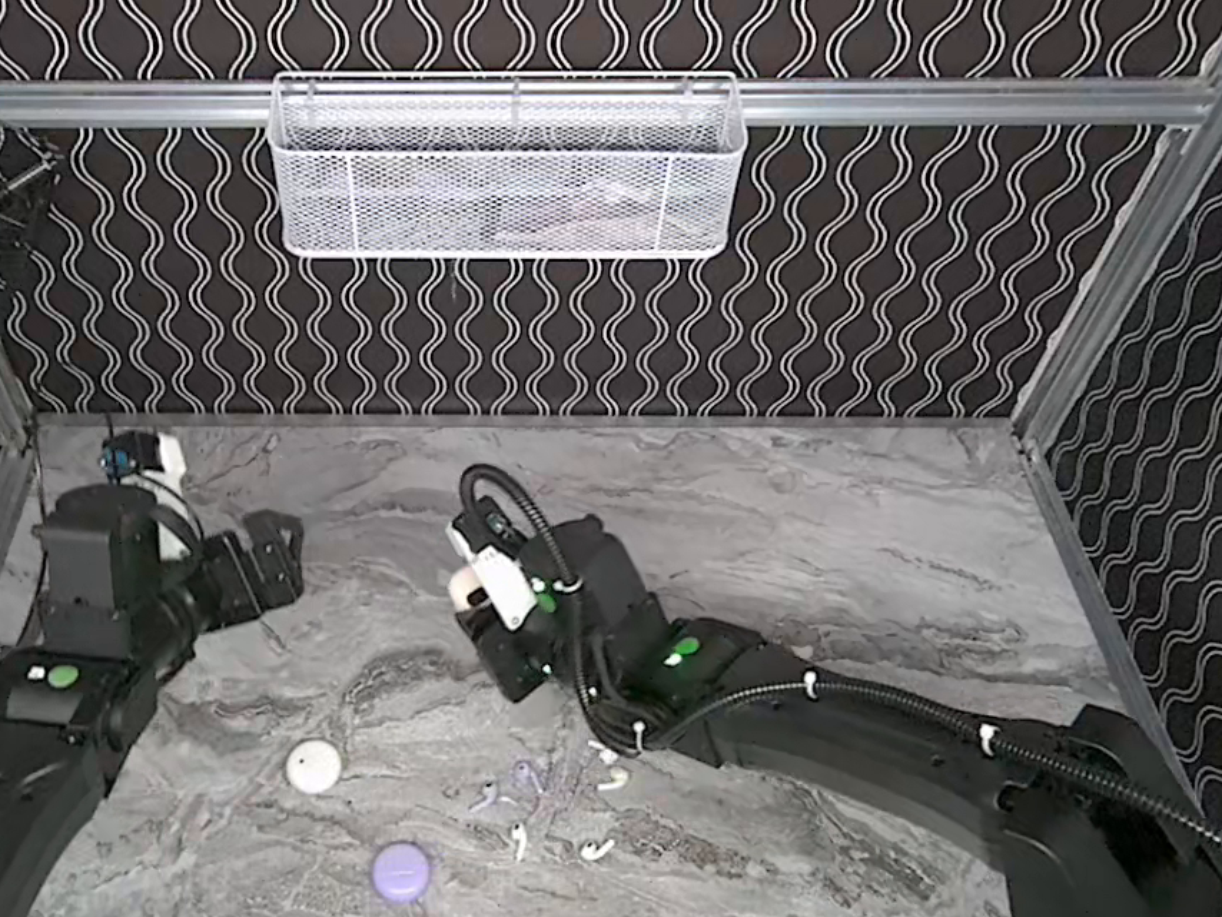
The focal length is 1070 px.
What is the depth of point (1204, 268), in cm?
98.4
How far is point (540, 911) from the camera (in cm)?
88.4
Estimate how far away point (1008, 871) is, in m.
0.477
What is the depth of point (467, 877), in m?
0.899
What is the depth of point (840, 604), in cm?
108.3
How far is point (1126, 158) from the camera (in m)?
1.000
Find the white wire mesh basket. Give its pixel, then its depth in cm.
(601, 179), 96.3 cm
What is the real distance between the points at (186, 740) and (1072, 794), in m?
0.720
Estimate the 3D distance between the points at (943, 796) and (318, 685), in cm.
62.5
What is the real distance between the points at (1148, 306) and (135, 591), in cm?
101.6
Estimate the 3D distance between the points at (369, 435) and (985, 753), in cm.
83.2
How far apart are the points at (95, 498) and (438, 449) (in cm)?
61.4
